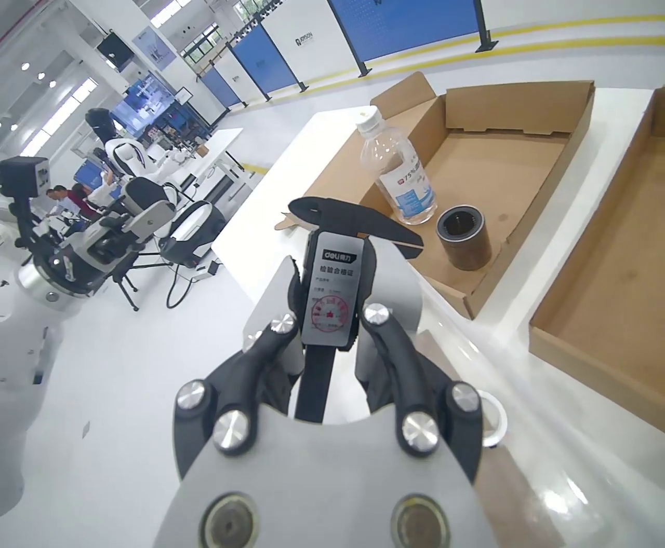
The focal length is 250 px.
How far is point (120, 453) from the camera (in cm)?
173.3
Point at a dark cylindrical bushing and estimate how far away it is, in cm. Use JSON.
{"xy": [463, 234], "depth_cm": 26.8}
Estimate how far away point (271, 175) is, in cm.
82.1
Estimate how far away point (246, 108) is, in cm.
541.7
